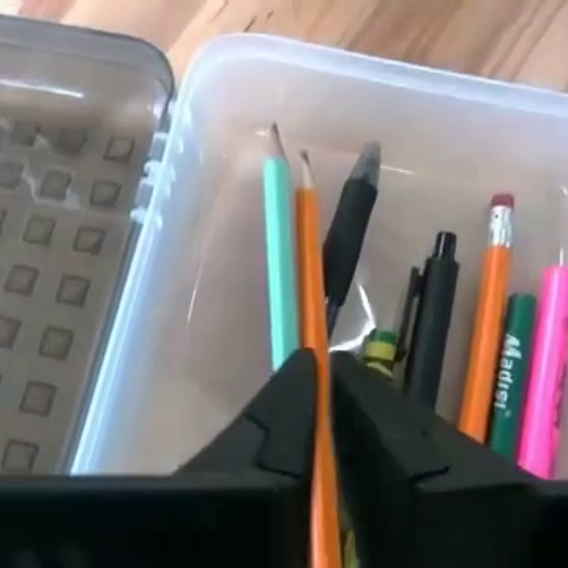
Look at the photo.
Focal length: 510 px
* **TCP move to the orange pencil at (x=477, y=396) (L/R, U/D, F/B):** Right by 43 mm, then down by 21 mm, then forward by 26 mm.
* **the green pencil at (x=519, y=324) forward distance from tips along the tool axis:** 39 mm.
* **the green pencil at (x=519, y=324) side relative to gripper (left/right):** Right.
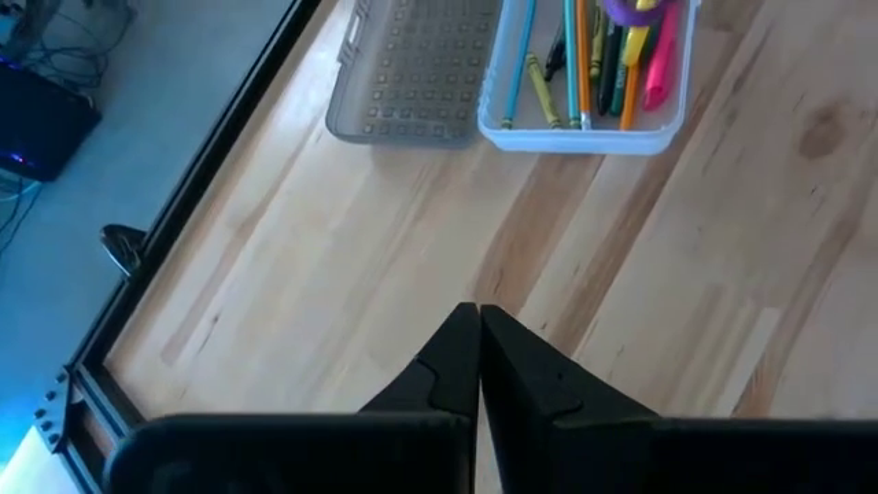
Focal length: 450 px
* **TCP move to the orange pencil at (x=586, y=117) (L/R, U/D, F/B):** Right by 91 mm, then up by 37 mm, then forward by 233 mm.
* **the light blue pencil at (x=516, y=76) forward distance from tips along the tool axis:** 274 mm.
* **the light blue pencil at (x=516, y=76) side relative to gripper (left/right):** Right.
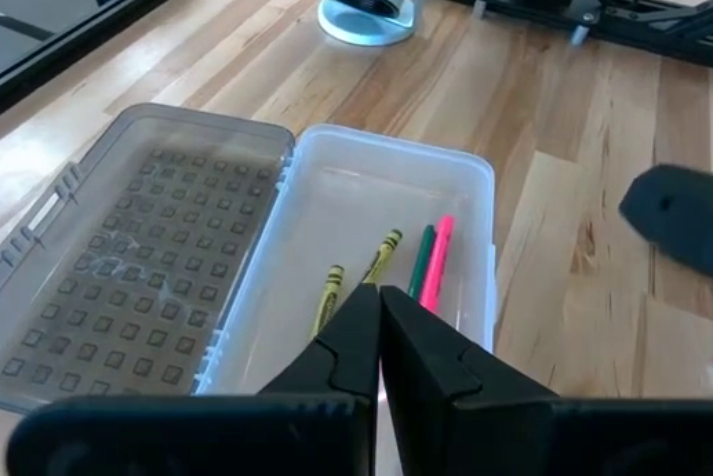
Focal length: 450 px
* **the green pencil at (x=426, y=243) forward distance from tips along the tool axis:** 177 mm.
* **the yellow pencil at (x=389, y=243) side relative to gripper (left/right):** Right.
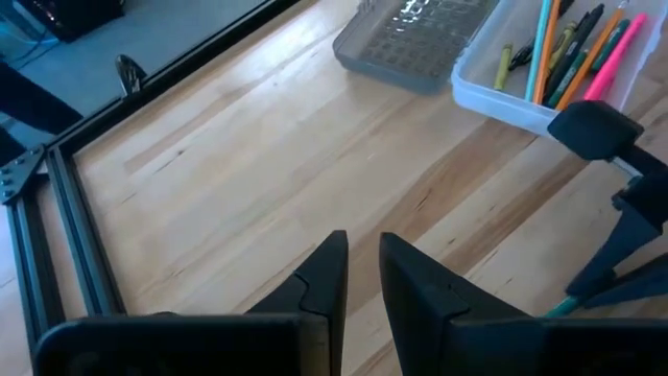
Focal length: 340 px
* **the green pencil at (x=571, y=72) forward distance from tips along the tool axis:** 235 mm.
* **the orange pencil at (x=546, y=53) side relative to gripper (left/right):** Right.
